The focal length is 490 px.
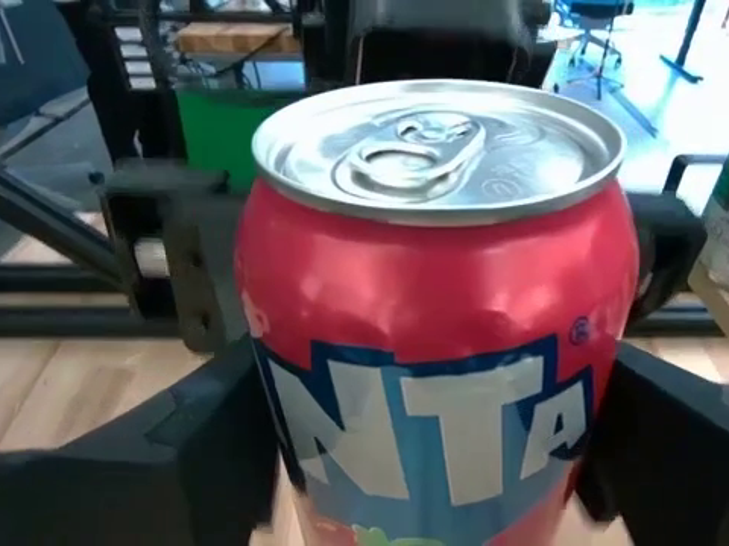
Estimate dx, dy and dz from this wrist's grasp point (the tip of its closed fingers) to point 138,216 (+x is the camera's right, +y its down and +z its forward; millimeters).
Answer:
(-82, -34, 38)

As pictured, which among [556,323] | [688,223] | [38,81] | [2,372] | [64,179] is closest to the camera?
[556,323]

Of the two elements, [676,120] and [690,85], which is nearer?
[676,120]

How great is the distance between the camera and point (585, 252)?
6.3 centimetres

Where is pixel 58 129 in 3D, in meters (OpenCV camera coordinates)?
(-1.716, -0.808, 2.845)

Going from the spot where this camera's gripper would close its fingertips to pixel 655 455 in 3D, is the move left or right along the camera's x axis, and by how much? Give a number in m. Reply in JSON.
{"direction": "right", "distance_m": 0.028}

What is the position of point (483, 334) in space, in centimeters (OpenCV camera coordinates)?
(1.5, 0.8, 6.1)

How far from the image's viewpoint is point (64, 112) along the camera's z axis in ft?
9.858

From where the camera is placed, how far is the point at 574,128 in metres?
0.076

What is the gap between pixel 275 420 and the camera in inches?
3.27

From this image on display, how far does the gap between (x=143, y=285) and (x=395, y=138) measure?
11.9cm

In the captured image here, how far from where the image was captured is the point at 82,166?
246.6 centimetres

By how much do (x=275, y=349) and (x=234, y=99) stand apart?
52.60 inches

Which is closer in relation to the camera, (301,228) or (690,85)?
(301,228)

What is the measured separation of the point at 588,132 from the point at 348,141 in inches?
1.47

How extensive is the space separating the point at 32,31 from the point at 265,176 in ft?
8.894

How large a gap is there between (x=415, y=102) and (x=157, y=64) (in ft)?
4.910

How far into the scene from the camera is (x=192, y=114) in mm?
1324

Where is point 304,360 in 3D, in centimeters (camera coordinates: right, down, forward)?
(-0.8, 1.2, 6.8)

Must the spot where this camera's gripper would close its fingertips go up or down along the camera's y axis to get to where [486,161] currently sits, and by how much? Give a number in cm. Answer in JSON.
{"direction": "up", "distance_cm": 3.3}

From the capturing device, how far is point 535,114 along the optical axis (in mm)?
82

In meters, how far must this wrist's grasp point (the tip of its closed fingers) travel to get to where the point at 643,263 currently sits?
0.078

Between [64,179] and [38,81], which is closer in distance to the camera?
[38,81]

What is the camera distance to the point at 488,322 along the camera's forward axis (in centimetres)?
6.0

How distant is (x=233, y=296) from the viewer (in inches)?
5.29

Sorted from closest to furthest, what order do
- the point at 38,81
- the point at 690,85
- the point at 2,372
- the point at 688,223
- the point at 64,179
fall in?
the point at 688,223, the point at 2,372, the point at 38,81, the point at 64,179, the point at 690,85

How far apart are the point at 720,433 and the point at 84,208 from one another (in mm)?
2427
